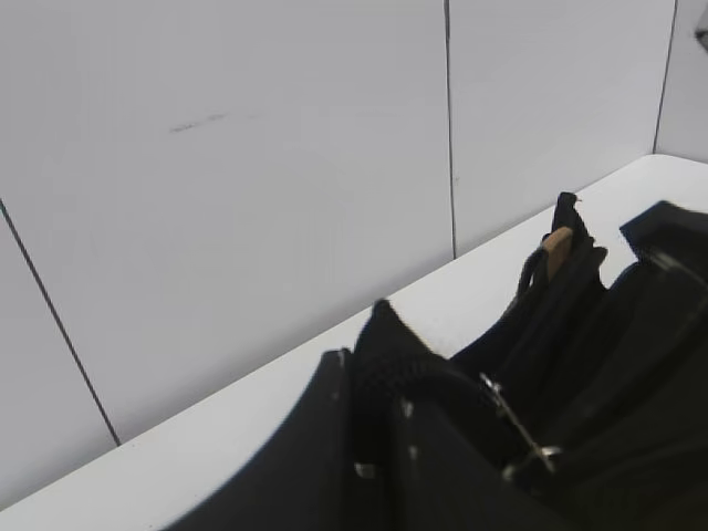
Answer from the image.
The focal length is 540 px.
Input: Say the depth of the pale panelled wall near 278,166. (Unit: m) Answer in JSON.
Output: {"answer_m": 0.463}
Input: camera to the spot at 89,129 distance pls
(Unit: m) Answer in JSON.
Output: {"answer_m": 0.366}
